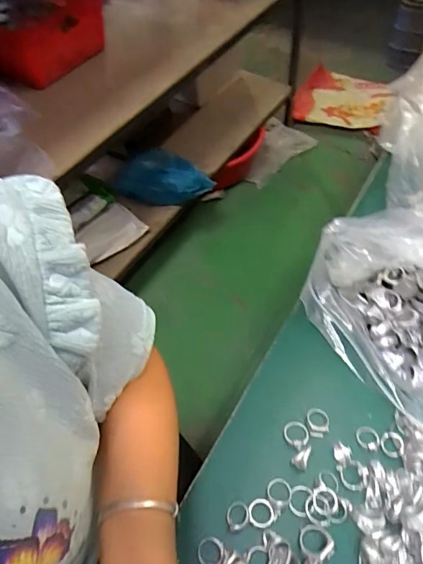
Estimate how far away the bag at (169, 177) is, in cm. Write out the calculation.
Edge pixels: (125, 163), (206, 194)
Actual size ≈ 26.5 cm
Size in pixels = sqrt((206 - 125)^2 + (194 - 163)^2) = 87 px
Focal length ≈ 420 px
Depth = focal length * actual size / size in pixels = 420 * 26.5 / 87 = 127.9 cm
